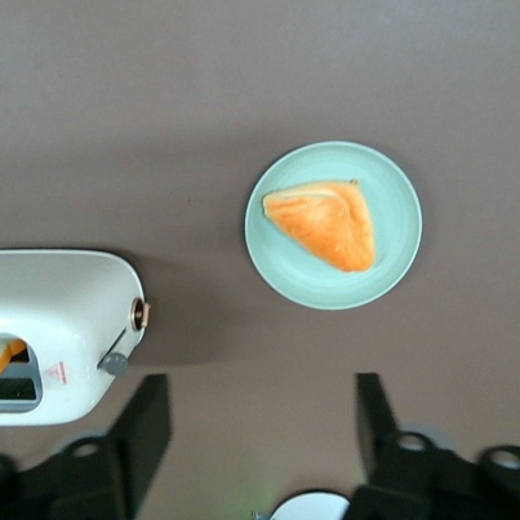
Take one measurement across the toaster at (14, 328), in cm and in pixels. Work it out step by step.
Actual size ≈ 19.6 cm
Endpoints: (14, 250), (14, 425)
Apparent size = 425 − 250 = 175 px
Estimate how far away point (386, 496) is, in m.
0.079
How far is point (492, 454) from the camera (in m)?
0.099
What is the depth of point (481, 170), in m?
0.562
